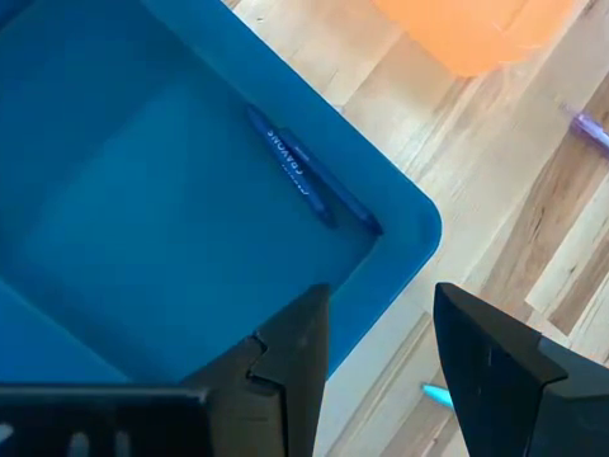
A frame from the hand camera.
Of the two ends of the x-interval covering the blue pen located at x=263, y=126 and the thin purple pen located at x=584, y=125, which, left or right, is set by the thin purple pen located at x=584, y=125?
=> Right
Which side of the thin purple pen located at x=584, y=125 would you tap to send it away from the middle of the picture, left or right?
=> Left
